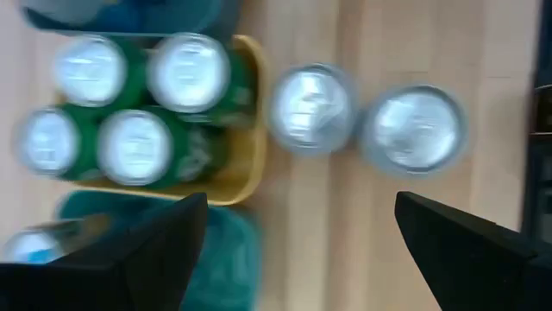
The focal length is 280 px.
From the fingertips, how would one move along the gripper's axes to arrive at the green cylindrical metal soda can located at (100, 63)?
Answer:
It needs 146 mm left, 51 mm up and 125 mm forward.
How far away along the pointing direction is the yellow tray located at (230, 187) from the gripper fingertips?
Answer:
Looks like 165 mm.
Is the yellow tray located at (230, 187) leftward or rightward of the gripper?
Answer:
Left, judging by the image.
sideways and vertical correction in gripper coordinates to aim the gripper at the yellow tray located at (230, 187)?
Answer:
The alignment correction needed for the yellow tray located at (230, 187) in the gripper frame is 60 mm left and 71 mm down.
